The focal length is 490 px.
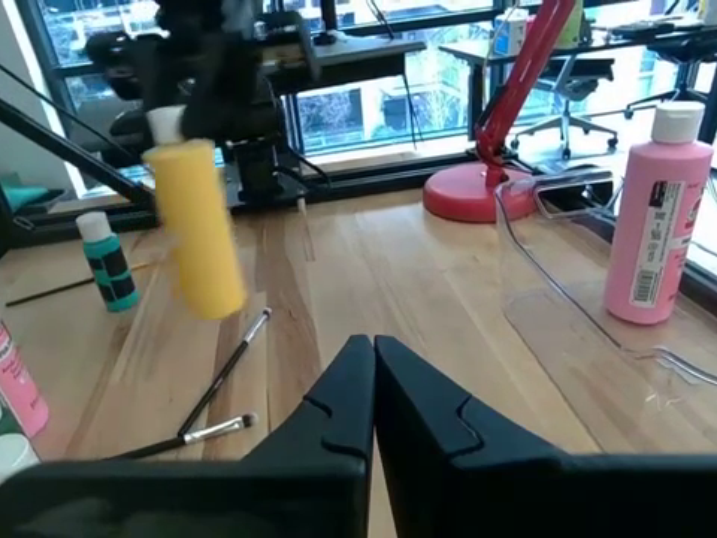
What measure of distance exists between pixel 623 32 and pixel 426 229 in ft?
7.930

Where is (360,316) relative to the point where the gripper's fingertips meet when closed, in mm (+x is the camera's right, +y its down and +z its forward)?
(-3, 24, 333)

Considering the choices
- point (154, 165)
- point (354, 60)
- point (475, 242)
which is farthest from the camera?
point (354, 60)

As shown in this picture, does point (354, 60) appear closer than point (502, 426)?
No

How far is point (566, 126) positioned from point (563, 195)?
3.219 m

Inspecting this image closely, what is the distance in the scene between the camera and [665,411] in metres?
0.320

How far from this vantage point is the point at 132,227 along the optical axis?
667 mm

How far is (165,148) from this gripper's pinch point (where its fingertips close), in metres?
0.286

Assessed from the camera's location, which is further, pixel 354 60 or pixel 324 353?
pixel 354 60

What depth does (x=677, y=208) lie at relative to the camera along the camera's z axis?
34.8cm

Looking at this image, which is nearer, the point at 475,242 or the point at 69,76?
the point at 475,242

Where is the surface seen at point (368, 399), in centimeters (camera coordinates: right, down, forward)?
(0.1, 1.9, 7.2)

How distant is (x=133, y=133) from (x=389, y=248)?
2.082 feet

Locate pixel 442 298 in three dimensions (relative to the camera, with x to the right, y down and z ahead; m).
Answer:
(0.078, 0.027, 0.456)

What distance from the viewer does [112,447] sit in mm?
326

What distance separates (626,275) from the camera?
0.387 m

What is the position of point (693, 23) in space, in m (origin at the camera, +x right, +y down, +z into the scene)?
(1.636, -1.202, 2.445)

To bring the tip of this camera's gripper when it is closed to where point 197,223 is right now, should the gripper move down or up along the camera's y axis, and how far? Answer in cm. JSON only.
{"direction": "up", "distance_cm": 5.2}

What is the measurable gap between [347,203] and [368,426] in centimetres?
62.9

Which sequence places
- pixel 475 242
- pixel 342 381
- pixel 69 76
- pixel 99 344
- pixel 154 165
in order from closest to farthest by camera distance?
pixel 342 381
pixel 154 165
pixel 99 344
pixel 475 242
pixel 69 76

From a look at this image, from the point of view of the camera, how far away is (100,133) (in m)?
0.904

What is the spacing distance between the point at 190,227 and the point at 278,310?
0.138m

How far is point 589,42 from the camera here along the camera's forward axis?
2358 mm

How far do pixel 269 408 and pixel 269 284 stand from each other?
7.08 inches

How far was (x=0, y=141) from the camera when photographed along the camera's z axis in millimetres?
3017

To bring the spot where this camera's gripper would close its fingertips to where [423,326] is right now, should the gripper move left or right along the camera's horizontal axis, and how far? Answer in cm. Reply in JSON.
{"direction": "right", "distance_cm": 5.1}

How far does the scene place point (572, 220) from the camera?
22.42 inches
